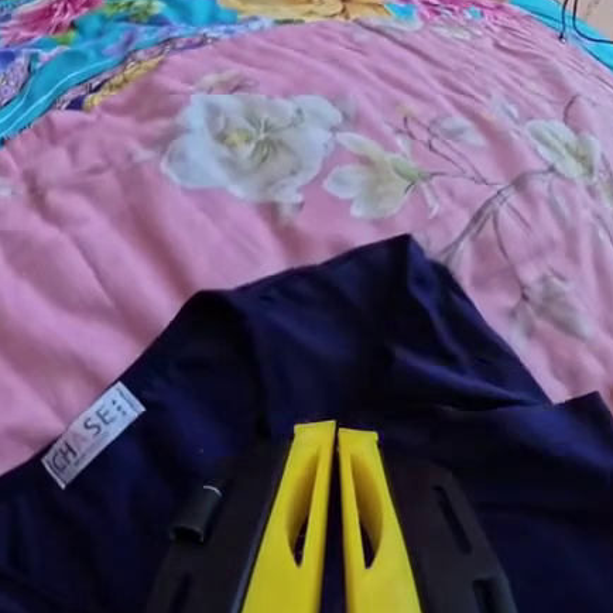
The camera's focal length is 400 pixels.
The distance between the lens and the point at <221, 329> is 19 cm.
The point at <383, 278> sits 21 cm from the camera.
From the viewpoint of this photo, the point at <503, 512> is 16 cm away.
The depth of the point at <372, 339> is 19 cm.
Measured point to point, the point at <383, 278> and the point at <372, 339> are 4 cm apart.
A string stretched from the point at <418, 283> to the point at <503, 512> would measure 13 cm.
